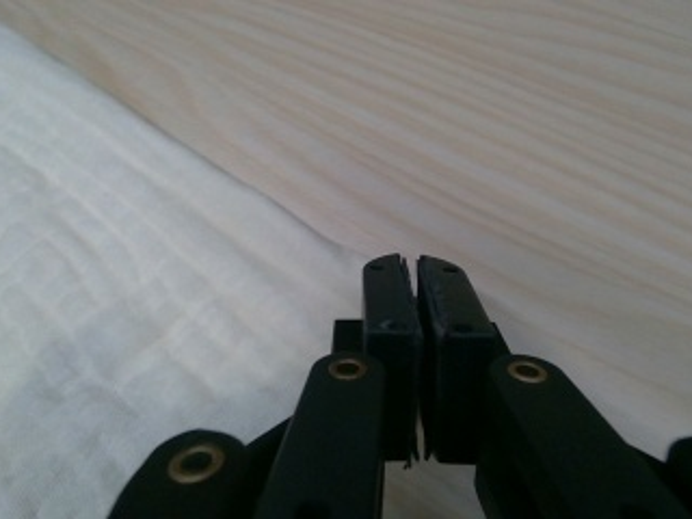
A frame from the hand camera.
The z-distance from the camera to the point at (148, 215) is 13.6 cm.
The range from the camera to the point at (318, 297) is 12.1 cm.
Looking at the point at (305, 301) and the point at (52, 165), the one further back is the point at (52, 165).
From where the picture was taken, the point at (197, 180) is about 14.1 cm away.
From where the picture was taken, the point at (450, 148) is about 14.2 cm away.
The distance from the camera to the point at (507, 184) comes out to 13.5 cm.
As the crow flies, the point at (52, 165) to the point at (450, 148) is 12.2 cm.
